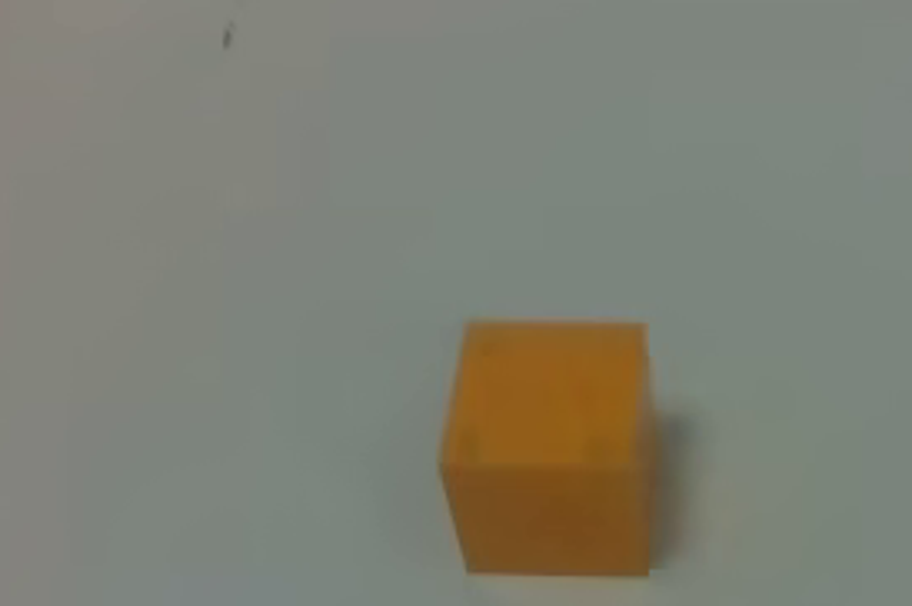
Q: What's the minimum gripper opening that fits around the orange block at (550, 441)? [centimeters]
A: 4.3 centimeters.
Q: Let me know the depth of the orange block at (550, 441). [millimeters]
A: 411 millimeters.
